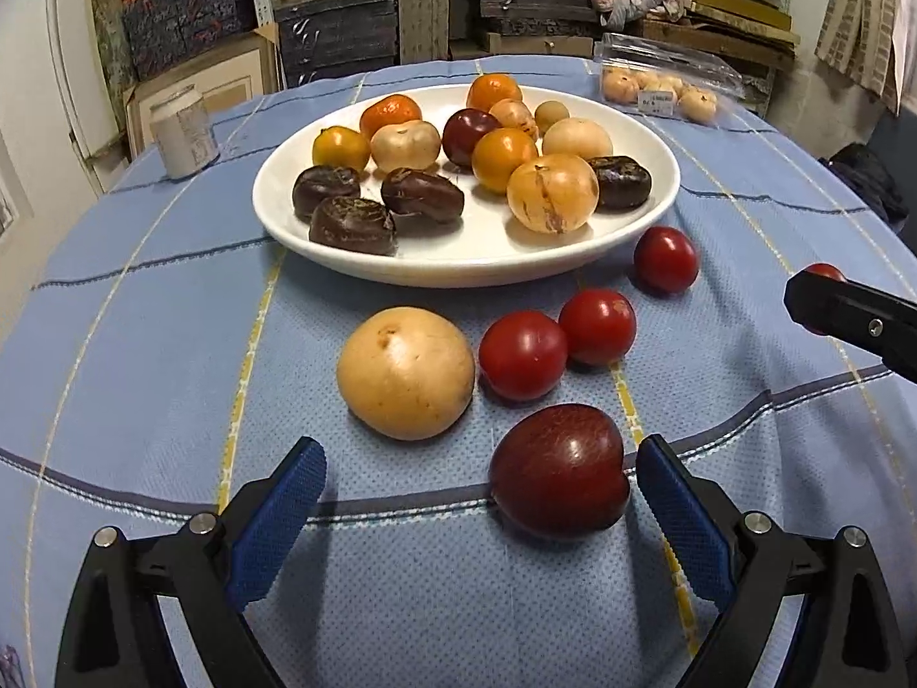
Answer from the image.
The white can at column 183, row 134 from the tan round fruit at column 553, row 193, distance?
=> 36.5 cm
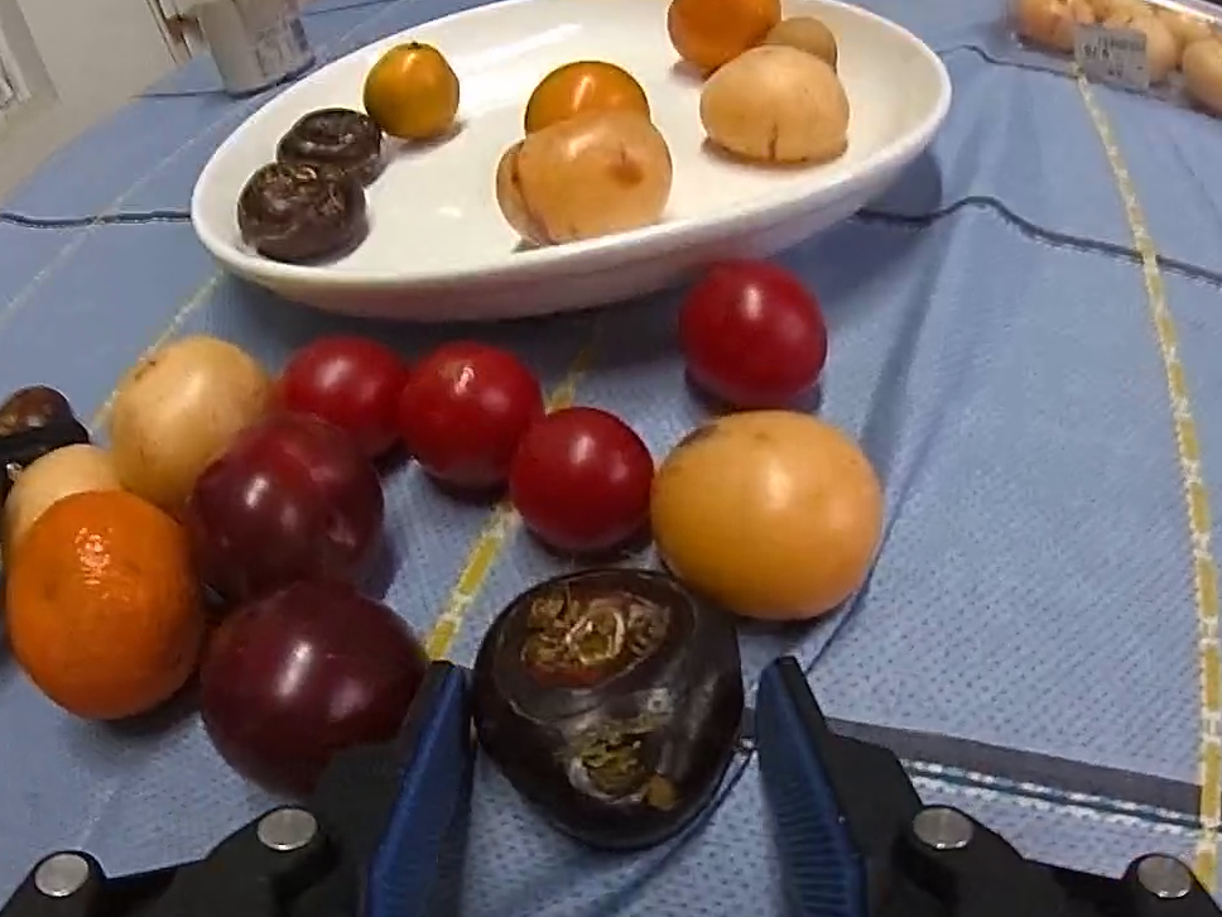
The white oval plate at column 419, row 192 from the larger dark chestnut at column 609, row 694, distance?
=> 20.1 cm
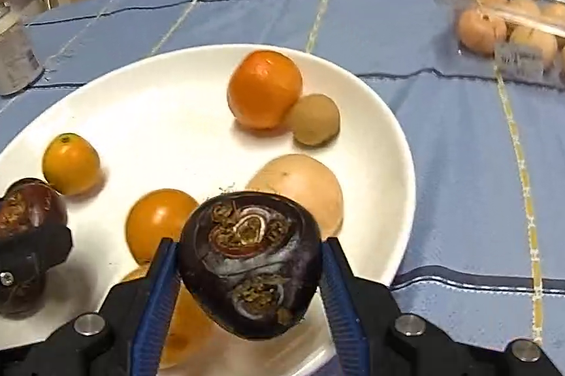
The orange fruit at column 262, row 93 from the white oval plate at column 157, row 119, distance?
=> 9.3 cm
